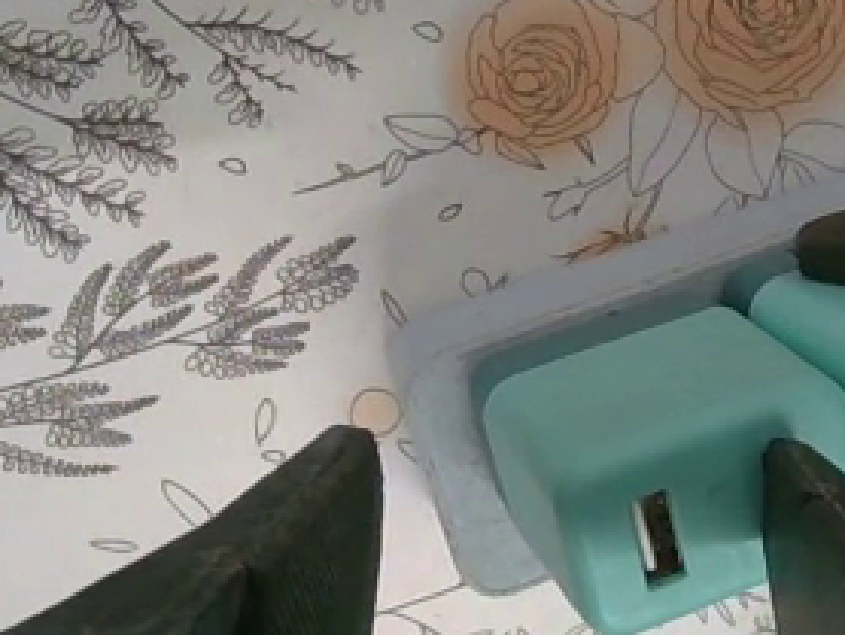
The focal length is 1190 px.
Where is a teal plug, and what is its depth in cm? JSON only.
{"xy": [624, 445], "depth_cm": 14.5}
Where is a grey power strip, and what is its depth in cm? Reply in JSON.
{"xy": [451, 360], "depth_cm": 19.7}
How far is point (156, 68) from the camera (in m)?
0.182
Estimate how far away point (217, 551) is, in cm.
10.2
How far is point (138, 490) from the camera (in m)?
0.199
